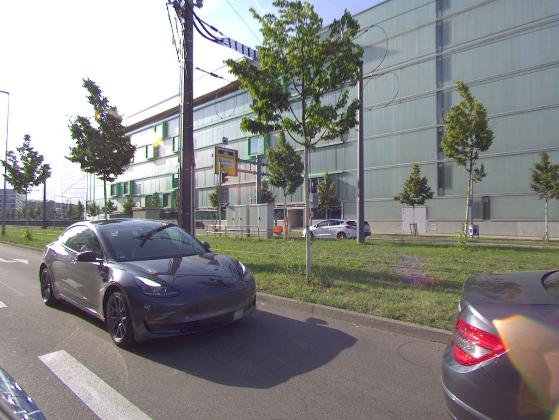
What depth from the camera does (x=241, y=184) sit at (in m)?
55.9

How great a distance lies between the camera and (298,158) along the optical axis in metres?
21.5

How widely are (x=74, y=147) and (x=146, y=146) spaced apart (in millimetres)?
68571

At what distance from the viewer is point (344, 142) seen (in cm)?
4341

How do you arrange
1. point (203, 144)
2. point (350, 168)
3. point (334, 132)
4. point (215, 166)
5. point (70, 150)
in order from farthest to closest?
point (203, 144), point (350, 168), point (215, 166), point (70, 150), point (334, 132)

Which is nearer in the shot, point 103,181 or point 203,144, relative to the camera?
point 103,181

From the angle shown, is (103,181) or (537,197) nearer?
(103,181)

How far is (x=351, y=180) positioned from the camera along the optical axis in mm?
42724

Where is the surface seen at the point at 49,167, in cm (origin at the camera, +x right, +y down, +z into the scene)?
(-1477, -266, 2245)

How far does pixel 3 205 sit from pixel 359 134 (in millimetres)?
24844

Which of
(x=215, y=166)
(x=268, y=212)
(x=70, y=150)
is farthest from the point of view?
(x=215, y=166)

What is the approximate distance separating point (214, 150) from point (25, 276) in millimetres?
21545

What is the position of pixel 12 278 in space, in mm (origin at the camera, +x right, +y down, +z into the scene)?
(-6735, 1662, 8825)

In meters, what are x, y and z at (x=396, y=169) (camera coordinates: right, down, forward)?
(13.05, -4.36, 38.81)

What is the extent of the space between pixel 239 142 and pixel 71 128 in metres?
44.2

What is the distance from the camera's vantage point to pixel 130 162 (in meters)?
14.0

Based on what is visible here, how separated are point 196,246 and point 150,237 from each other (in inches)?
38.3

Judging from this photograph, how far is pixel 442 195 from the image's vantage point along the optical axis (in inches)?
1395

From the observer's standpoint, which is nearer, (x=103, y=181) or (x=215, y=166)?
(x=103, y=181)

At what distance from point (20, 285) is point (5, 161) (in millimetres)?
22537

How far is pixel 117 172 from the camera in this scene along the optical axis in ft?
44.8

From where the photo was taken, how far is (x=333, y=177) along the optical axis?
4441 cm

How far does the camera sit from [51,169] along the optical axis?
22.5 metres
